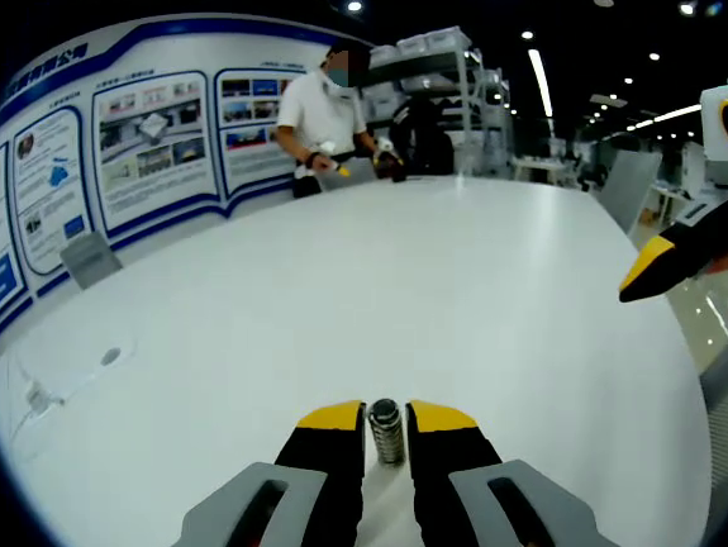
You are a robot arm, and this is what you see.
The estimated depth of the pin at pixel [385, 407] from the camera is 10.9 cm.
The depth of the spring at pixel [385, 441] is 11.2 cm.
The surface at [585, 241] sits 39.9 cm from the camera.
